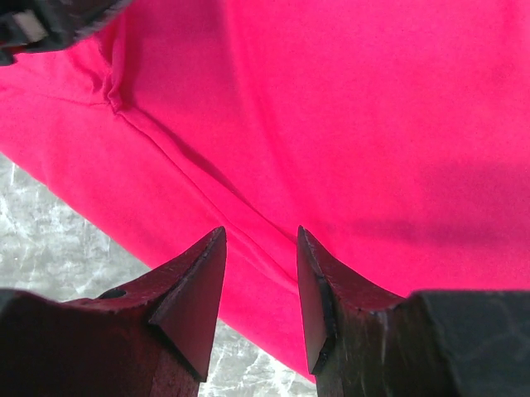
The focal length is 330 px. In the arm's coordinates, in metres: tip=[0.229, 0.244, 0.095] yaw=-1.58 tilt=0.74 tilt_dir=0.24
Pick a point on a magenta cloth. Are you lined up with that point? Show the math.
Magenta cloth: pixel (367, 123)
Where the gripper would land if it went straight down: (291, 204)
Error right in the picture ≈ 0.048 m
Error up in the picture ≈ 0.055 m
Picture right, in the arm's axes = (cos(yaw), sin(yaw)) = (cos(-1.58), sin(-1.58)) = (-0.009, -1.000)
Picture up, in the arm's axes = (-sin(yaw), cos(yaw)) = (1.000, -0.009)
Move = error right × picture right + error up × picture up = 0.048 × (-0.009, -1.000) + 0.055 × (1.000, -0.009) = (0.055, -0.048) m
Goal = tip + move = (0.229, 0.244) + (0.055, -0.048) = (0.284, 0.196) m
Length of the move = √(0.055² + (-0.048)²) = 0.073 m
Lined up (within 0.02 m)? 0.073 ≥ 0.02, so no
